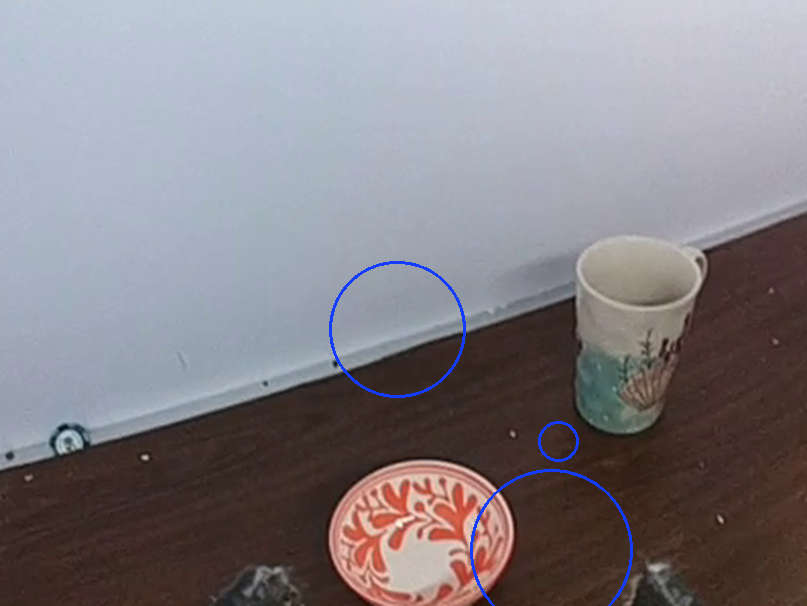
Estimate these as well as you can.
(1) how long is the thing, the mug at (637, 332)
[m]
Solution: approx. 0.156 meters
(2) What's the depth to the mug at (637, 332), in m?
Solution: approx. 0.460 meters
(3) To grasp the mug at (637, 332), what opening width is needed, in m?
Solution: approx. 0.078 meters
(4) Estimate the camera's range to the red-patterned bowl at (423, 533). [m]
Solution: approx. 0.441 meters
